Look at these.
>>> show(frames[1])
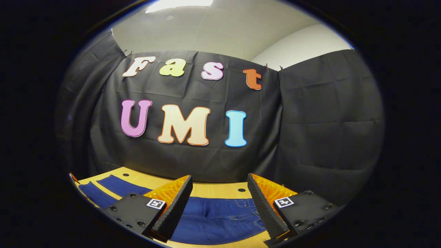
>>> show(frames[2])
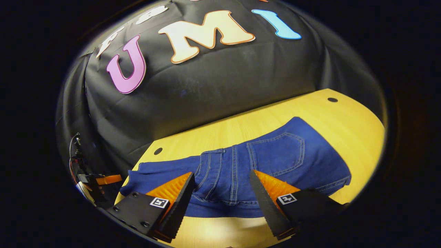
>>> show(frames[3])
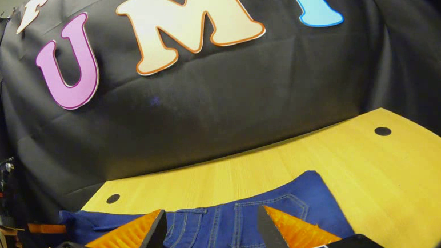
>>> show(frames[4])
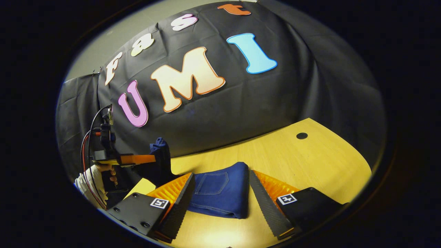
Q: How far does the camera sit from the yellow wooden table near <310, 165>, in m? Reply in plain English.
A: The camera is 0.248 meters from the yellow wooden table near <310, 165>.
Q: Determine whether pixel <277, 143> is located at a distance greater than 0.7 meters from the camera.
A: No.
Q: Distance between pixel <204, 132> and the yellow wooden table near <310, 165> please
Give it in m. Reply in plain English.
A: Roughly 0.537 meters.
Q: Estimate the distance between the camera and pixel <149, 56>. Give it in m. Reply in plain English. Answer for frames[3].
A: That's 0.432 meters.
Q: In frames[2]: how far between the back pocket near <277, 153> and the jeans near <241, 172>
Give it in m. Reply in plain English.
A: Around 0.086 meters.
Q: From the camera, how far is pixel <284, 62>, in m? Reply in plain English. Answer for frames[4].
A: Approximately 0.410 meters.
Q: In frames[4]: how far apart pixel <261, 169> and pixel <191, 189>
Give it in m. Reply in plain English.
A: The distance is about 0.311 meters.
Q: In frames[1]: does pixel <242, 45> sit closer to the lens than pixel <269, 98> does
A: No.
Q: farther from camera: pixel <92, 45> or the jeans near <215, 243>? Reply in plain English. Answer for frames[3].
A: It's pixel <92, 45>.
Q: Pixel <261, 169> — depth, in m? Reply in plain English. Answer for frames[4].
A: 0.350 meters, roughly.
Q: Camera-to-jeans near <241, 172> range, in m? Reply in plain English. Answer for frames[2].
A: The camera is 0.194 meters from the jeans near <241, 172>.
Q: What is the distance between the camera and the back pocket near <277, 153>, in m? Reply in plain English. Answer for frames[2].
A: Around 0.201 meters.
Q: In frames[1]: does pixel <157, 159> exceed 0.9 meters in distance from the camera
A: No.
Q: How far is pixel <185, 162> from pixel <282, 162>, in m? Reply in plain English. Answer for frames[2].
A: That's roughly 0.247 meters.
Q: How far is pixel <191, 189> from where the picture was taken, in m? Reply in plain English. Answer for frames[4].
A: I'd estimate 0.116 meters.
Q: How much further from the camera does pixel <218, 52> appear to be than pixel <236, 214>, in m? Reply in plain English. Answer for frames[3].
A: 0.160 meters behind.
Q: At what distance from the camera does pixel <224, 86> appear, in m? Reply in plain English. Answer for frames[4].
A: Around 0.503 meters.
